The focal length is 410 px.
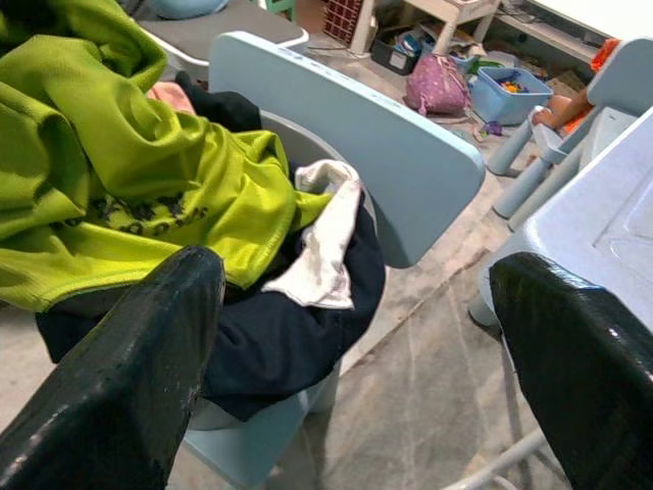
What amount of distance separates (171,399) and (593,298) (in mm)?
77

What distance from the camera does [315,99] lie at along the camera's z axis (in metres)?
0.50

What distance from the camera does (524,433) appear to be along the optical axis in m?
0.95

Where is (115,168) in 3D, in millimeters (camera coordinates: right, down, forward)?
(-160, -55, 316)

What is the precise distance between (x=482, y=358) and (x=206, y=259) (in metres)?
1.10

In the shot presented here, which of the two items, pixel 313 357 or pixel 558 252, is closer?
pixel 558 252

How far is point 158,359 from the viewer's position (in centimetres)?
6.6

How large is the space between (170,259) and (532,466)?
1.07 m

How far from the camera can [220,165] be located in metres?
0.40

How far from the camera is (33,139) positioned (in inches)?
10.98

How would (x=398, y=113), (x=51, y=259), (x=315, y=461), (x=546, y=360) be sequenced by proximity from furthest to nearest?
(x=315, y=461) > (x=398, y=113) > (x=51, y=259) > (x=546, y=360)

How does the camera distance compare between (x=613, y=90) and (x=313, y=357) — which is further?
(x=613, y=90)

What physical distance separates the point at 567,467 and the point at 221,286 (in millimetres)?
82

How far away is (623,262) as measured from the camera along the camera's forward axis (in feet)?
0.60

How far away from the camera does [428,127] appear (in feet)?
1.51

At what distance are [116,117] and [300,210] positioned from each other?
0.18m

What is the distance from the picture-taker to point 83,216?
314 millimetres

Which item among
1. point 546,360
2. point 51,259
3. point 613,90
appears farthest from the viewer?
point 613,90

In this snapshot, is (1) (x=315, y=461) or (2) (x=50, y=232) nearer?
(2) (x=50, y=232)

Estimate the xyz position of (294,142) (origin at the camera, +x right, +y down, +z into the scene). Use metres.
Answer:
(-0.037, -0.119, 0.504)

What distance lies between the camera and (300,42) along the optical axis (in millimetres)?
1093

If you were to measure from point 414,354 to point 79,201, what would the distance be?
0.88 m

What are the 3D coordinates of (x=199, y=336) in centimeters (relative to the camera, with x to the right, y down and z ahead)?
(-2.6, 2.0, 8.6)
